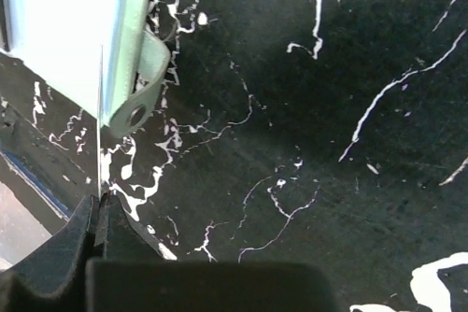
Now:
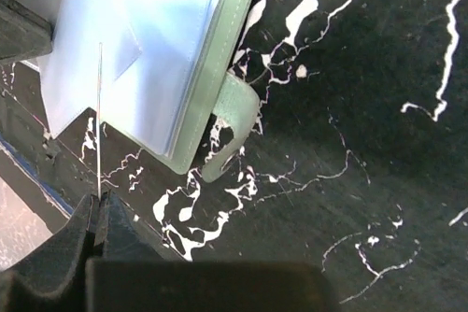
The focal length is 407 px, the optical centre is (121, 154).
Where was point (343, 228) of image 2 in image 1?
[255, 173]
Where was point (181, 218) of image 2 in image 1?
[123, 176]
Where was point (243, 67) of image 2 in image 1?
[154, 19]
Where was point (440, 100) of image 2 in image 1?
[317, 38]
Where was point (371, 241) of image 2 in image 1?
[279, 184]
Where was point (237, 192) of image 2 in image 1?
[166, 146]
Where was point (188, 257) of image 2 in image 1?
[134, 215]
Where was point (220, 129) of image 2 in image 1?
[144, 84]
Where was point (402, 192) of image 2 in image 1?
[298, 133]
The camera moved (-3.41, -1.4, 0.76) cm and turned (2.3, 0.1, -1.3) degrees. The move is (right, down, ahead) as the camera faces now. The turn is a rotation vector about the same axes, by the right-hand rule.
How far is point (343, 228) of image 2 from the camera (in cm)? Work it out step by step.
In image 1: (255, 173)
Lens distortion: small
Corrected for the turn = (255, 173) rotated by (-2.3, -0.1, 1.3) degrees = (254, 192)
Shift in x = 254 − 343 = -89 px
Pixels from centre = 254 − 121 = 133 px
Depth = (focal length × move right − pixels from centre × move ahead) / shift = (407 × (-3.41) − 133 × 0.76) / (-89) = (-1387.87 − 101.08) / (-89) = -1488.95 / (-89) = 16.7 cm
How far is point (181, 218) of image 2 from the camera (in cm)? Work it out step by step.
In image 1: (123, 176)
Lens distortion: small
Corrected for the turn = (123, 176) rotated by (-2.3, -0.1, 1.3) degrees = (122, 192)
Shift in x = 122 − 181 = -59 px
Pixels from centre = 122 − 121 = 1 px
Depth = (focal length × move right − pixels from centre × move ahead) / shift = (407 × (-3.41) − 1 × 0.76) / (-59) = (-1387.87 − 0.76) / (-59) = -1388.63 / (-59) = 23.5 cm
